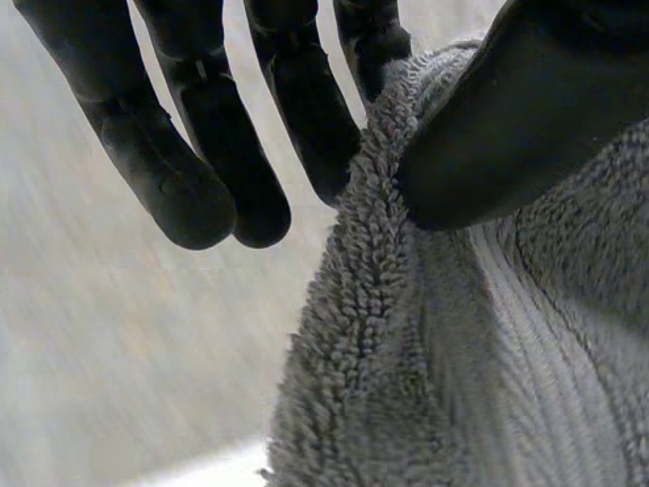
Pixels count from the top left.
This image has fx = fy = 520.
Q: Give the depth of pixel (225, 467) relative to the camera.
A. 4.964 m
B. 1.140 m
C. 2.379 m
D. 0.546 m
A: D
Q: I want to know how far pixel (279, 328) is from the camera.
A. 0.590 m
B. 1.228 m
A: A
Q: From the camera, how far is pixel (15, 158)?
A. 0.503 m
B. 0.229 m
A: A
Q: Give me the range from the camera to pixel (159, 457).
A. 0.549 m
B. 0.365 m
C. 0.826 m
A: A
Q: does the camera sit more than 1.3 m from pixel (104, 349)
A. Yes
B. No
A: B
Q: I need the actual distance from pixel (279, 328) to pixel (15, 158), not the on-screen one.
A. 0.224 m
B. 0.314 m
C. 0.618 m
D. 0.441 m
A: B
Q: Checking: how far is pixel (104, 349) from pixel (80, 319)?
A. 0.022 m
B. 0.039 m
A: B
